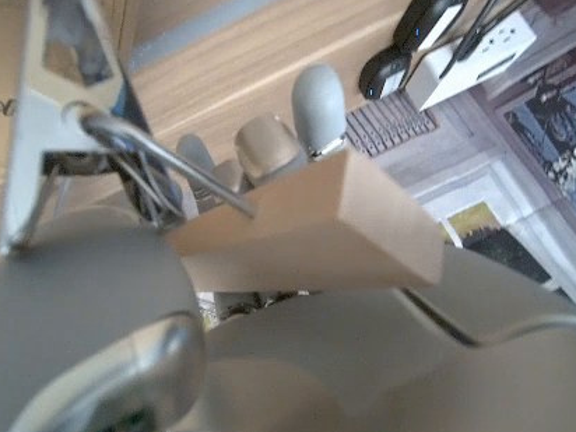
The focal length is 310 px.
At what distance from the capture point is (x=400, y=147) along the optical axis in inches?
19.88

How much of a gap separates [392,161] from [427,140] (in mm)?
65

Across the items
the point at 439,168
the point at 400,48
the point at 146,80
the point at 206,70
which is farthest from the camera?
the point at 439,168

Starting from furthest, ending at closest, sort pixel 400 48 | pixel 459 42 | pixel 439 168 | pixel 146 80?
pixel 439 168 → pixel 459 42 → pixel 400 48 → pixel 146 80

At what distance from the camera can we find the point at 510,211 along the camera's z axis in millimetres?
484

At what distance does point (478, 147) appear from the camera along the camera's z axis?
0.51m

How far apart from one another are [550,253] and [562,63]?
259mm

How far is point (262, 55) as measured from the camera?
0.30 m

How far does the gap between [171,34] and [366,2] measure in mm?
188

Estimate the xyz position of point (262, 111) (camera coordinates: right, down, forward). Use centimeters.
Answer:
(-3.4, -11.9, 38.4)

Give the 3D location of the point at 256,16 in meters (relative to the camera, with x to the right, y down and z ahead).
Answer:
(-0.027, -0.149, 0.253)

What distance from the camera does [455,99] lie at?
53.3 centimetres

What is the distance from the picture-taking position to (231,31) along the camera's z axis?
254mm

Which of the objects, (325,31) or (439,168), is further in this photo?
(439,168)

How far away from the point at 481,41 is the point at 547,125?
188 mm

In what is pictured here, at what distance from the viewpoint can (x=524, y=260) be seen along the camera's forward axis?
0.46 m

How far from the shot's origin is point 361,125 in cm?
51.2

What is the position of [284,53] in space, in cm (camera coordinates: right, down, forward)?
(-0.6, -14.7, 31.1)

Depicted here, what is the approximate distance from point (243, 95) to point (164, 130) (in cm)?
9.3

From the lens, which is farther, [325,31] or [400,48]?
[400,48]

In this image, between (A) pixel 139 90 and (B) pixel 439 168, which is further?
(B) pixel 439 168

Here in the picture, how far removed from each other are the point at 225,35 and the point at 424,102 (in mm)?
345

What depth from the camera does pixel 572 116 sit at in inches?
19.93
